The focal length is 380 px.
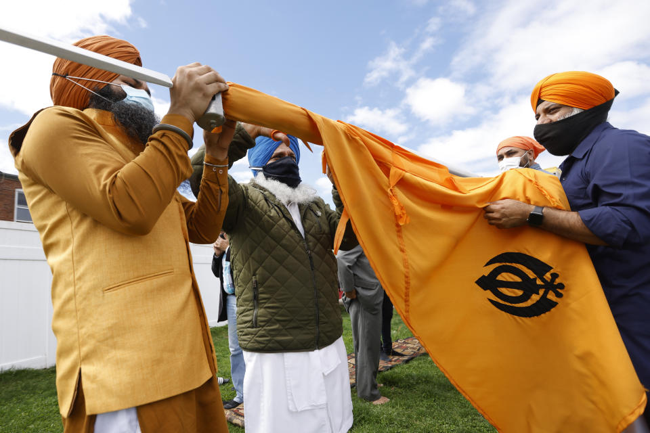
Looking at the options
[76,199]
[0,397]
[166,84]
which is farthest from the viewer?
[0,397]

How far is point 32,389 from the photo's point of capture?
577 centimetres

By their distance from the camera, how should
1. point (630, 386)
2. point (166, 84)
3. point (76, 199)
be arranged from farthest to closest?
point (630, 386), point (166, 84), point (76, 199)

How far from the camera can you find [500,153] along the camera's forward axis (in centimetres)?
465

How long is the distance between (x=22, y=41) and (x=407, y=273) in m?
1.85

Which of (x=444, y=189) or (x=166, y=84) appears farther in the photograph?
(x=444, y=189)

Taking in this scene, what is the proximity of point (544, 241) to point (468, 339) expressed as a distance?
0.70 meters

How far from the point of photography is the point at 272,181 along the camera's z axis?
291 centimetres

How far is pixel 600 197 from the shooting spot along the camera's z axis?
2.01m

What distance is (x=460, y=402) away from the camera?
4.82m

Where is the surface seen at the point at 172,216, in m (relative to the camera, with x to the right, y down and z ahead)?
(-0.61, 0.00, 1.50)

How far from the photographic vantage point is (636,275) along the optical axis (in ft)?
6.40

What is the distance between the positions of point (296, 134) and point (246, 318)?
1.44 metres

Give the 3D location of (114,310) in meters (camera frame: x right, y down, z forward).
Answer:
(-0.67, 0.30, 1.19)

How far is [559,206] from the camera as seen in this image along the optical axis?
2.10 meters

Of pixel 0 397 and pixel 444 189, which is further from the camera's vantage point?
pixel 0 397

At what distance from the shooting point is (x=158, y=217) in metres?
1.26

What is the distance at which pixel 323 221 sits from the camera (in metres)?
2.96

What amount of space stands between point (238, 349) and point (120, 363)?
157 inches

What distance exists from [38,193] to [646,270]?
8.99ft

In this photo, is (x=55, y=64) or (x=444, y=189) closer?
(x=55, y=64)

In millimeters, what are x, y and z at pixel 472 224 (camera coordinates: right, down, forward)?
(878, 46, 2229)

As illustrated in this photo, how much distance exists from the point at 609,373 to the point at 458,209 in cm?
108
